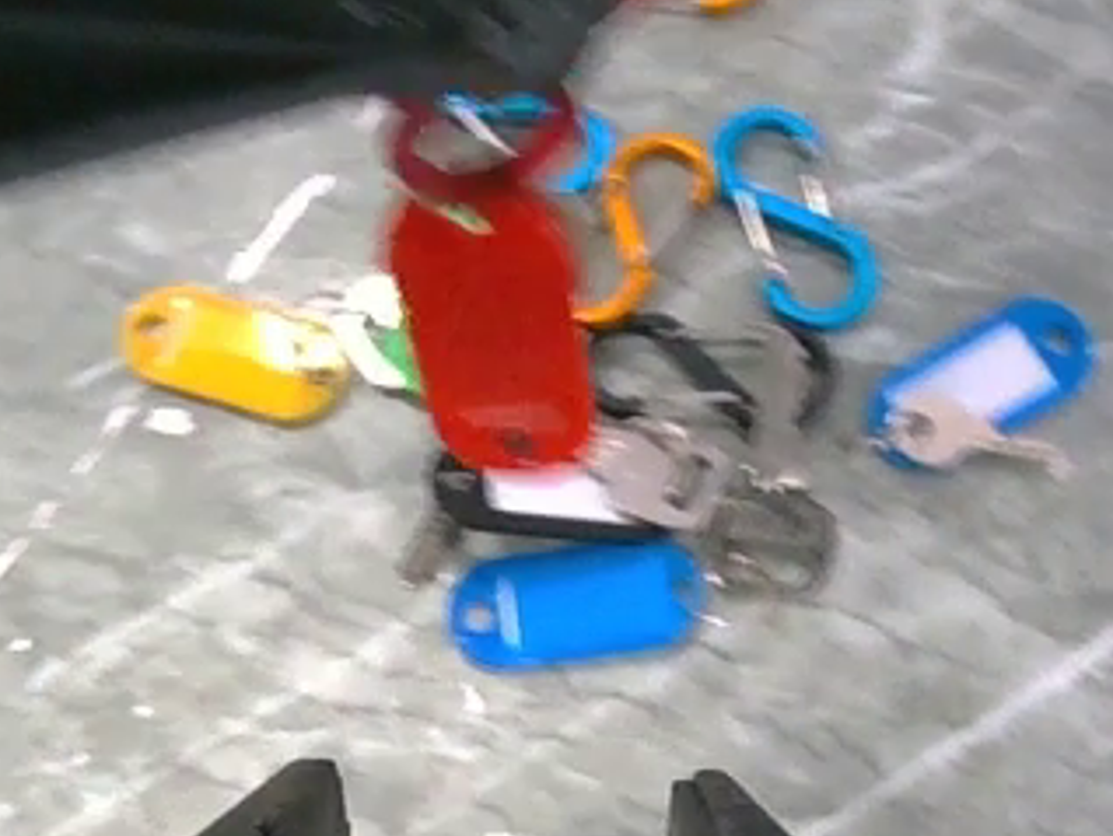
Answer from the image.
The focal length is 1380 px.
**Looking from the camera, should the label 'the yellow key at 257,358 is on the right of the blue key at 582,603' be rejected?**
yes

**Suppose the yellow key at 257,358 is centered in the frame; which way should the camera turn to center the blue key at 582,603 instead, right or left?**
right

